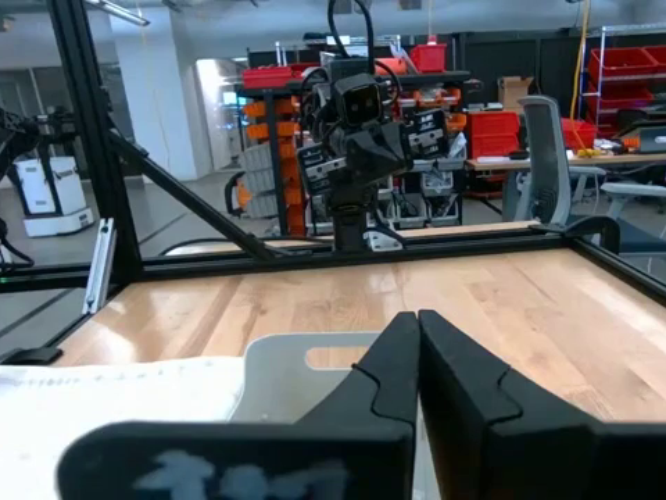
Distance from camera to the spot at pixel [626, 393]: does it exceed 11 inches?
yep
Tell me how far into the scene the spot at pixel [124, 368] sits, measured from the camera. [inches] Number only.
18.0
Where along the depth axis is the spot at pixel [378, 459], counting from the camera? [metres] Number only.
0.033
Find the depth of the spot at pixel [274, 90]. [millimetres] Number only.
2273
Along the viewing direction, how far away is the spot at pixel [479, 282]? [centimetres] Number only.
61.1
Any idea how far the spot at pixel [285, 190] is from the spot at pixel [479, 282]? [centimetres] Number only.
189.7
